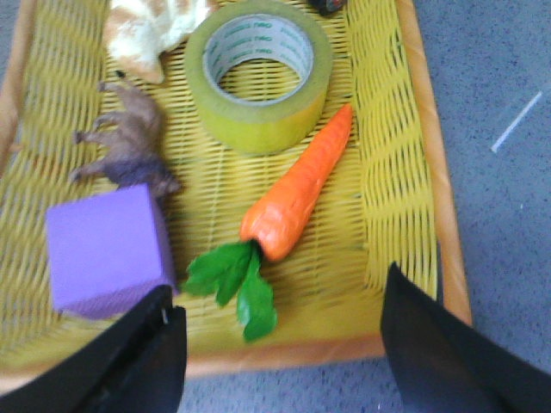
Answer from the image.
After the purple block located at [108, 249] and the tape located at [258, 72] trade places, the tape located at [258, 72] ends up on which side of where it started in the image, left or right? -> left
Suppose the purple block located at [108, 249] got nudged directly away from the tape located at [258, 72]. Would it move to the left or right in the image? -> left
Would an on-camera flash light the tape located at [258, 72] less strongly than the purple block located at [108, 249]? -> yes
